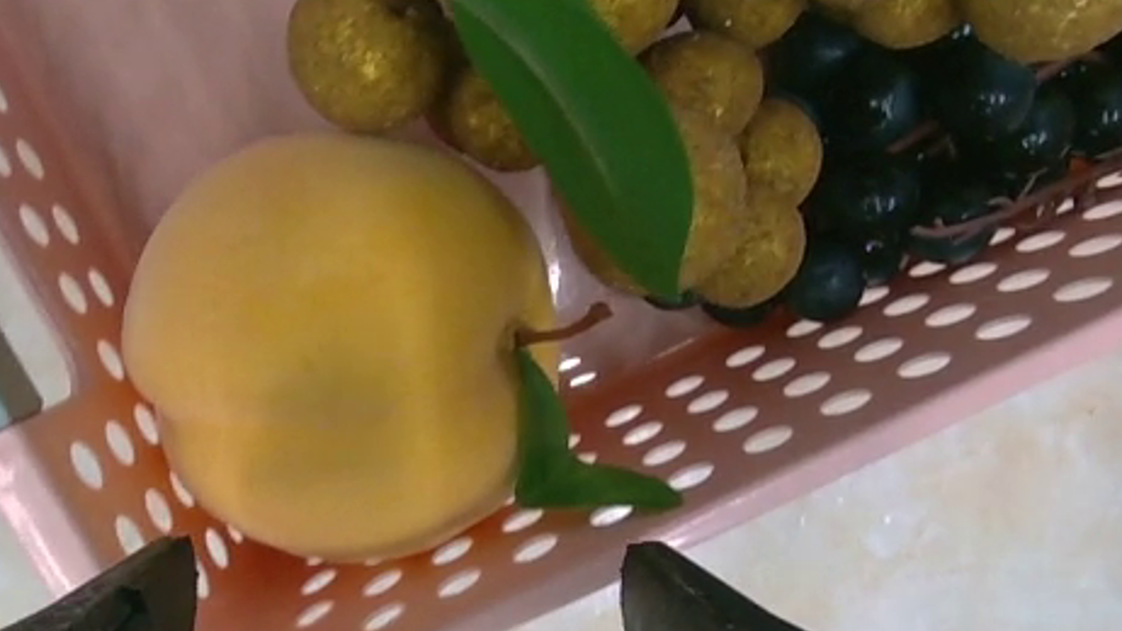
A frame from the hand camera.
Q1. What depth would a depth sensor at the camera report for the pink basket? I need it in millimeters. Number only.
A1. 213

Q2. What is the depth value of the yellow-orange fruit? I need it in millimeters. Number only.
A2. 151

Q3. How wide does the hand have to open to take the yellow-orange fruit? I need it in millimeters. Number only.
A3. 70

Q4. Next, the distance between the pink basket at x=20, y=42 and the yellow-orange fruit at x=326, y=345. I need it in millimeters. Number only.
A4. 124

